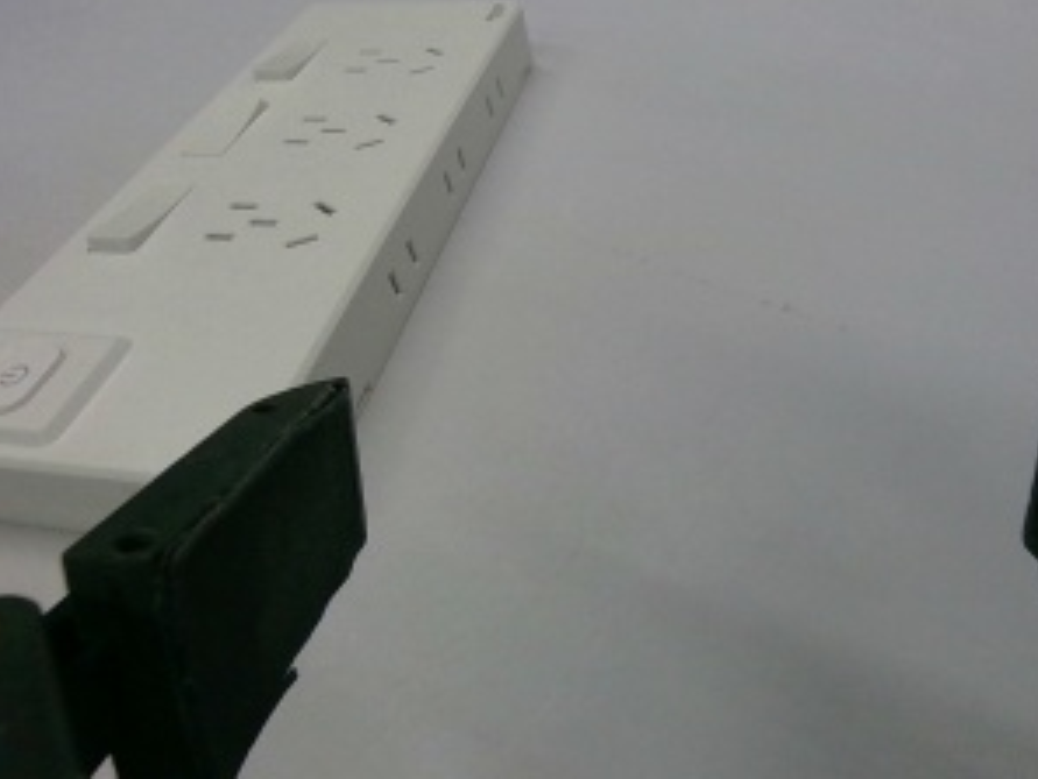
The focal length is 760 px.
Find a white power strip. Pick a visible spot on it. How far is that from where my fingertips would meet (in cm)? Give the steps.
Where the fingertips would meet: pixel (684, 403), depth ≈ 11.2 cm
White power strip: pixel (232, 284), depth ≈ 17.7 cm
Forward = object depth - fingertip depth = 17.7 - 11.2 = 6.5 cm
Right of the fingertips ≈ -10.1 cm
Down from the fingertips ≈ -2.4 cm
Total distance = sqrt(forward^2 + right^2 + down^2) = sqrt(6.5^2 + (-10.1)^2 + (-2.4)^2) = 12.2 cm
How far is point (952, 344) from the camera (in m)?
0.18
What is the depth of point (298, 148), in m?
0.22
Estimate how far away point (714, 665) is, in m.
0.13
